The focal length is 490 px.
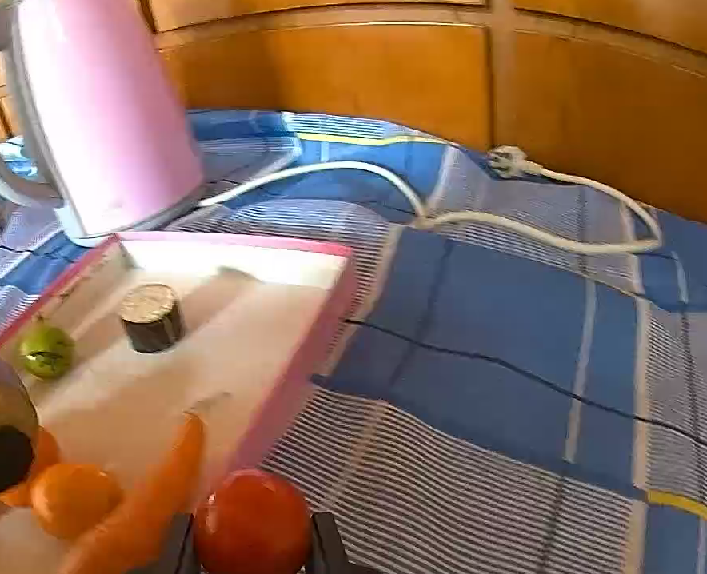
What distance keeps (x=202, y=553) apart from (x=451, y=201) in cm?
35.2

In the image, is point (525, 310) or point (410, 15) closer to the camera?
point (525, 310)

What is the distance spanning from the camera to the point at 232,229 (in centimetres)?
35.6

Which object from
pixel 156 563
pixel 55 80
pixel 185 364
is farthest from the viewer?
pixel 55 80

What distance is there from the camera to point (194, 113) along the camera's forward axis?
20.78 inches

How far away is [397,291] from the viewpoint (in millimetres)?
296

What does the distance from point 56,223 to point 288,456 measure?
0.405 meters

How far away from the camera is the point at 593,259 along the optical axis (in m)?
0.332

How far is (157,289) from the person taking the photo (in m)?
0.265

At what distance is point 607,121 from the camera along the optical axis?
39.4cm

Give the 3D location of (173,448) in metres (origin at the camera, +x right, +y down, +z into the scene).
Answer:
(-0.071, 0.063, 0.179)

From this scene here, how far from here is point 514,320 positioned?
27.1 cm

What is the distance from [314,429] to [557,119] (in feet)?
1.208

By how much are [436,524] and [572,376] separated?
0.383 feet

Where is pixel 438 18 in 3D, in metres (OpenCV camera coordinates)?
(0.090, -0.252, 0.407)

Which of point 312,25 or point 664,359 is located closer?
point 664,359

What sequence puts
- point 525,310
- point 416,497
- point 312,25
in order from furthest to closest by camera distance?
point 312,25 > point 525,310 > point 416,497

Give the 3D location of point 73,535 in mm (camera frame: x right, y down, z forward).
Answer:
(-105, 92, 147)

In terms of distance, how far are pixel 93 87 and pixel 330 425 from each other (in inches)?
11.91

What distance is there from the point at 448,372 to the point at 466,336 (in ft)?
0.093

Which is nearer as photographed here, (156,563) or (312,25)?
(156,563)

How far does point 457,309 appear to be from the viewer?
0.918 feet

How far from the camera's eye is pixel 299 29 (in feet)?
1.489
